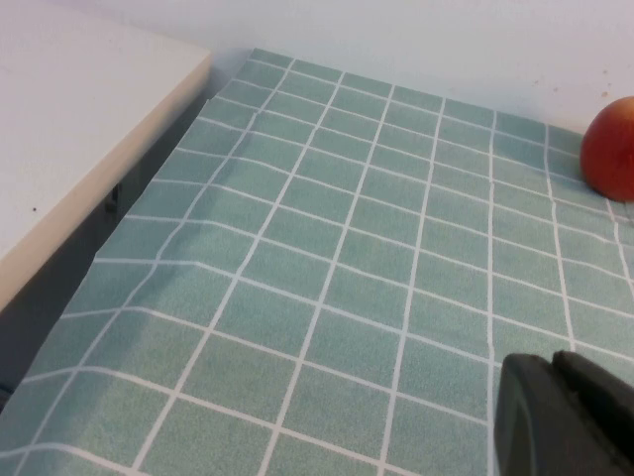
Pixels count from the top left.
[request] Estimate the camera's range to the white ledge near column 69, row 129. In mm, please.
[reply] Roughly 392mm
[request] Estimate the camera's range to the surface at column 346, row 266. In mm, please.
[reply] Roughly 375mm
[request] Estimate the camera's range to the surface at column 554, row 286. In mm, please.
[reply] Roughly 401mm
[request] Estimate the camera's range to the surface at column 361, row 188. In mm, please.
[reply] Roughly 448mm
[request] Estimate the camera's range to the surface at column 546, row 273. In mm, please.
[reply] Roughly 410mm
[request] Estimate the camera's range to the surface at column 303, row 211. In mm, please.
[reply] Roughly 412mm
